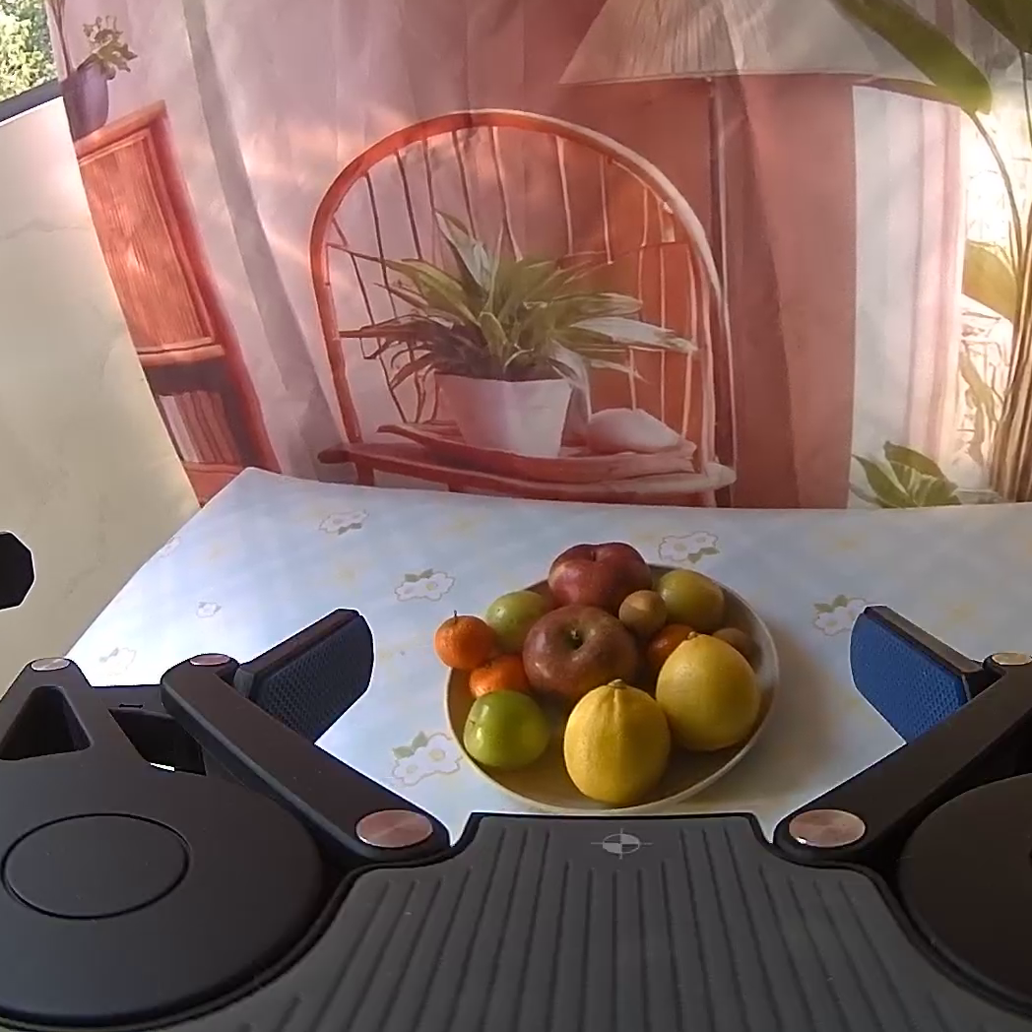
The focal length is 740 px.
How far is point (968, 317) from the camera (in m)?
0.57
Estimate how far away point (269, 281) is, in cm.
70.5
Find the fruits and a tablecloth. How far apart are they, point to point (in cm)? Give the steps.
Fruits: at (606, 670), depth ≈ 38.8 cm
Tablecloth: at (942, 581), depth ≈ 47.6 cm
Offset in the image plane ≈ 23.8 cm
Depth offset = 47.6 − 38.8 = 8.8 cm
Distance = √(offset in the image plane² + depth offset²) = √(23.8² + 8.8²) = 25.4 cm
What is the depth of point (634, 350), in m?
0.65
